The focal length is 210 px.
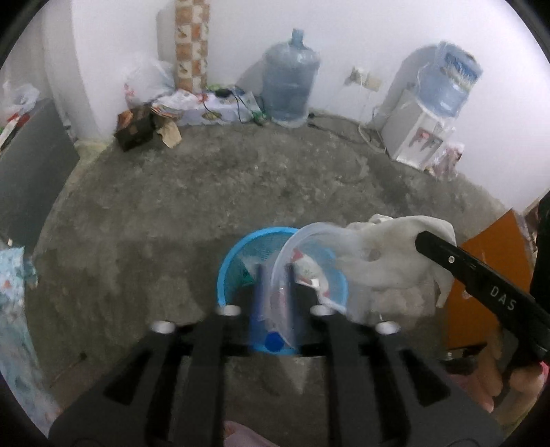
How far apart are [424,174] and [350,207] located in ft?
2.237

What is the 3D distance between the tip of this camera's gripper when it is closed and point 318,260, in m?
0.036

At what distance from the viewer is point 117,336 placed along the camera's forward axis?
408 millimetres

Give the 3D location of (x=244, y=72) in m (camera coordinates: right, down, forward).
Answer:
(-0.178, -0.804, 0.942)

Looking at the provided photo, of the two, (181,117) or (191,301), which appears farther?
(181,117)

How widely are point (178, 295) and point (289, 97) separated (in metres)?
0.922

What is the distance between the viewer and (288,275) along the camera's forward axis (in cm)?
10.4

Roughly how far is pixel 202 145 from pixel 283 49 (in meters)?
0.547

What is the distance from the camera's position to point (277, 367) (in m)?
0.464

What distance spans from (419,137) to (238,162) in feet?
2.981

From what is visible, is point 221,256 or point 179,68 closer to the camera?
point 221,256

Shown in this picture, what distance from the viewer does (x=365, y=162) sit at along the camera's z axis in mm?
941

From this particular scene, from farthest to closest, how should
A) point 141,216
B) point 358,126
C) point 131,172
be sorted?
point 358,126 → point 131,172 → point 141,216

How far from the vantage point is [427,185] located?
3.184 ft

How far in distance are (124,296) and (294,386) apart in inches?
21.51

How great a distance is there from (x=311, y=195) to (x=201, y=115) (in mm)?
619

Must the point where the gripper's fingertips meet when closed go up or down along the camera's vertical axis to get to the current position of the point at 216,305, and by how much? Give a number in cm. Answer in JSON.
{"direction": "down", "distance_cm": 19.7}

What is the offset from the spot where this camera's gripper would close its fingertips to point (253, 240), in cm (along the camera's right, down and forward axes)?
(-4.7, 0.6, 28.0)

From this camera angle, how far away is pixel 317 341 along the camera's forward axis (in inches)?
2.56

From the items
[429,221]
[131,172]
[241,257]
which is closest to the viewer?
[429,221]

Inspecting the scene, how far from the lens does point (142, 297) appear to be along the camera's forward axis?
19.26 inches

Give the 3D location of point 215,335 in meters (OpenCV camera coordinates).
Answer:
(-0.022, 0.041, 0.065)

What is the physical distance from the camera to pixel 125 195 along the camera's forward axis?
0.638m

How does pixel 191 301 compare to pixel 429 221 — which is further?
pixel 191 301

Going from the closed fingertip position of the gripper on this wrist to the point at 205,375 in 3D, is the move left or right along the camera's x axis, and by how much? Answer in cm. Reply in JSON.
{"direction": "left", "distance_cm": 2.0}

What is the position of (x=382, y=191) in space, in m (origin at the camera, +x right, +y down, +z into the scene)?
(0.472, -0.128, 0.860)

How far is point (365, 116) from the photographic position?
3.577 feet
